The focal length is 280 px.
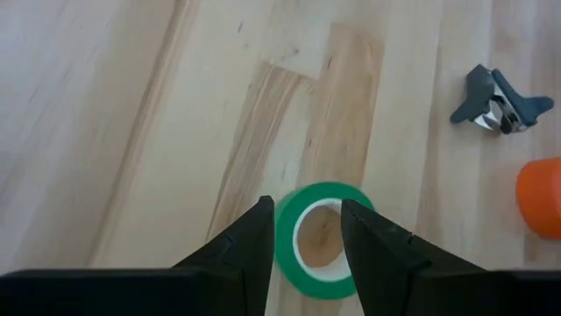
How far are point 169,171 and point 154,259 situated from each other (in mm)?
51

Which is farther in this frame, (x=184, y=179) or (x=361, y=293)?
(x=184, y=179)

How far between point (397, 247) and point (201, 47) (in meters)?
0.186

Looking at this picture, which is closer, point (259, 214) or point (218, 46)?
point (259, 214)

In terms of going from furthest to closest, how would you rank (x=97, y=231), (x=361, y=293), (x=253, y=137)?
(x=253, y=137)
(x=97, y=231)
(x=361, y=293)

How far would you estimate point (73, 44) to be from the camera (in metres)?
0.175

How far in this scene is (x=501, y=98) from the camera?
21.0 cm

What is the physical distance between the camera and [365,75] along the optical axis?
233 millimetres

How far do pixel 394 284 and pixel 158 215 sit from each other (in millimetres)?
142

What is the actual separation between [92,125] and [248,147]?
9.4cm

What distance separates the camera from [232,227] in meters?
0.078

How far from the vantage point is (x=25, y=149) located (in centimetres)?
15.6

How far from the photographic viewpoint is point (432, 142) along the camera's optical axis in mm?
236

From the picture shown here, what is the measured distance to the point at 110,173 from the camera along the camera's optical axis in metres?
0.165

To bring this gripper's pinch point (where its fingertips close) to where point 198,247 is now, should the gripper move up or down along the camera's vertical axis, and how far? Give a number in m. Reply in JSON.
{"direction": "down", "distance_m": 0.033}

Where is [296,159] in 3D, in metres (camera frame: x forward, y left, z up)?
(0.199, -0.010, 0.001)

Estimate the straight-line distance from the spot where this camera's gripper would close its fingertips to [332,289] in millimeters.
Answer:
72

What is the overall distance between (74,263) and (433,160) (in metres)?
0.255

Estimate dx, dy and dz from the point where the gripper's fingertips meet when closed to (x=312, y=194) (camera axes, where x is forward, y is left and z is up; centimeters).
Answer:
(5.3, -0.7, 0.0)

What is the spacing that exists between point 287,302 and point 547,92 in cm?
33.7

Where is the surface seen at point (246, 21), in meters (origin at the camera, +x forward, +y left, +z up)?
(0.214, 0.028, 0.105)

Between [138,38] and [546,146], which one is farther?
[546,146]

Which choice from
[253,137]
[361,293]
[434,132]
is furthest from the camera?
[434,132]

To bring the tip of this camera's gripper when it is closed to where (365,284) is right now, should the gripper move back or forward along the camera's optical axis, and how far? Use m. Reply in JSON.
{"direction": "back", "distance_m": 0.028}

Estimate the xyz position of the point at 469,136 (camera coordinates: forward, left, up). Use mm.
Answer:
(249, -165, 21)

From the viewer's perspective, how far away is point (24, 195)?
0.494 feet

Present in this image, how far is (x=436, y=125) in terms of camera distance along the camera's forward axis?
0.241m
